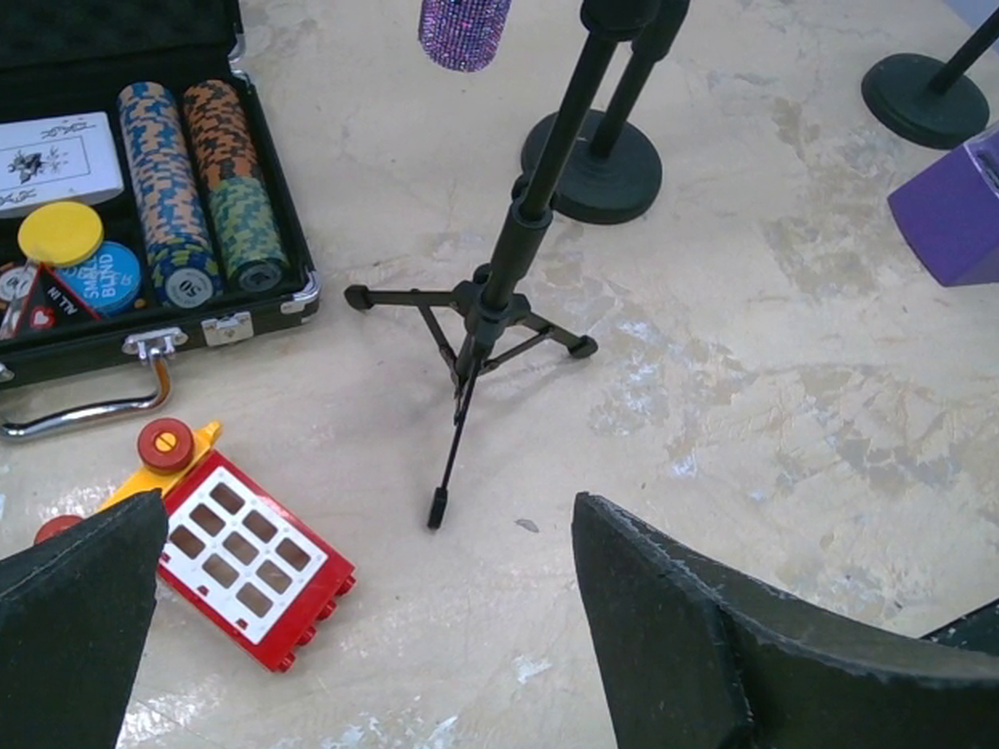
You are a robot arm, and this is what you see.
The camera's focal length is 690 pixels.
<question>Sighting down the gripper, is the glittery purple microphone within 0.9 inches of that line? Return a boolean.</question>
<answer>False</answer>
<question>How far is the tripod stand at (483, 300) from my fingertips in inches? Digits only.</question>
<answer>8.6</answer>
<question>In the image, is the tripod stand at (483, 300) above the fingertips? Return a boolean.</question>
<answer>True</answer>
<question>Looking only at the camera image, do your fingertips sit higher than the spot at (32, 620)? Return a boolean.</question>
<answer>True</answer>
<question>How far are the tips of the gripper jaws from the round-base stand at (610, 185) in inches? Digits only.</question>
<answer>17.3</answer>
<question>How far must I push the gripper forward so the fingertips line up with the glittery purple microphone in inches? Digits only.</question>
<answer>9.3</answer>
